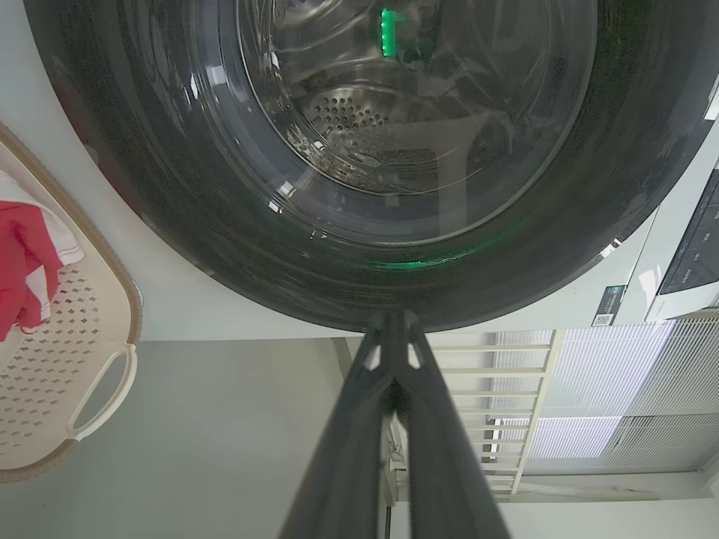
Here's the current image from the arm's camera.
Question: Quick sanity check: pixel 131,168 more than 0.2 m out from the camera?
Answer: Yes

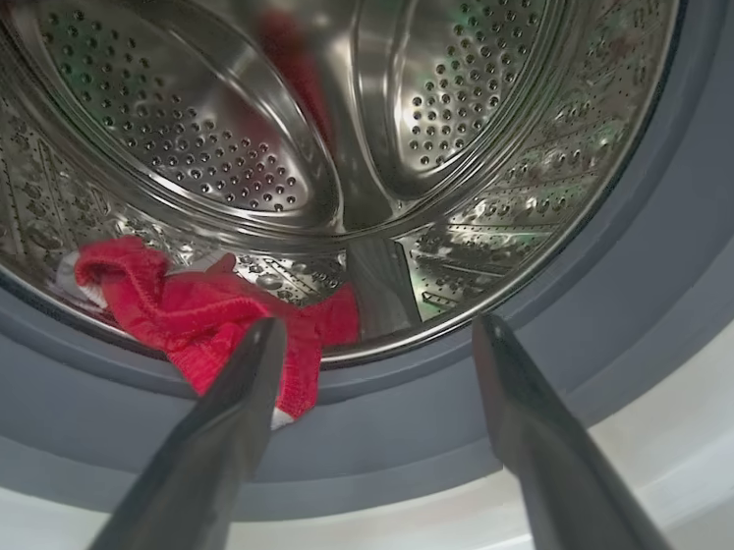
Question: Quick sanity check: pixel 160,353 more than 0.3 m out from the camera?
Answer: No

